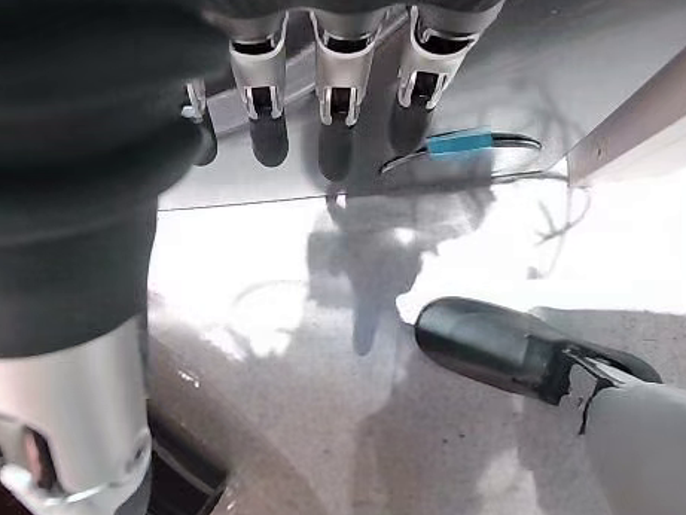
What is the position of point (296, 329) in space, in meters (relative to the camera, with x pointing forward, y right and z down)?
(0.523, -0.052, 0.082)

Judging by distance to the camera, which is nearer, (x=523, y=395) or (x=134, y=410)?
(x=134, y=410)

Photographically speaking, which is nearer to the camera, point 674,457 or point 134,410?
point 134,410

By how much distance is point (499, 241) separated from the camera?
51.7 centimetres

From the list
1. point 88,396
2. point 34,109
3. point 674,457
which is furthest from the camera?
point 674,457

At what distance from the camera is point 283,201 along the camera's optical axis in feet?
1.782

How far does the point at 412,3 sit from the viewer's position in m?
0.087

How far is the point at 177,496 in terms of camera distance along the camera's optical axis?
449mm

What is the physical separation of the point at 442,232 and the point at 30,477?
48.4 centimetres

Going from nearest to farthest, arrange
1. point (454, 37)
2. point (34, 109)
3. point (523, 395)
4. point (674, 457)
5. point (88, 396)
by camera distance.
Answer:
point (34, 109) → point (88, 396) → point (454, 37) → point (674, 457) → point (523, 395)

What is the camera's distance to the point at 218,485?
0.467 m

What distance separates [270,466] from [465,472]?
203 millimetres

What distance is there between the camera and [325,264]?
531 mm

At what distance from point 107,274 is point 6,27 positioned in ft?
0.102

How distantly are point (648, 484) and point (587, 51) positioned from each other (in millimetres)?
182

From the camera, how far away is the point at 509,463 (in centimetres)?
49.3

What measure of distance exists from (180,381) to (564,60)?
476mm

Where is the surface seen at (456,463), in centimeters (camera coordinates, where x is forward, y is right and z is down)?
(49.8, 11.5, 21.3)

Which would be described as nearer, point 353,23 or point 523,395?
point 353,23

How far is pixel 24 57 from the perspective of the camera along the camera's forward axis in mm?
43

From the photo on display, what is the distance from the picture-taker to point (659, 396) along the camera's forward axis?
0.247 m

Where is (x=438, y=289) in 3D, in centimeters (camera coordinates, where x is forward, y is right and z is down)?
(51.9, 10.0, 3.5)

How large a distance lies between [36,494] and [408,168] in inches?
17.21
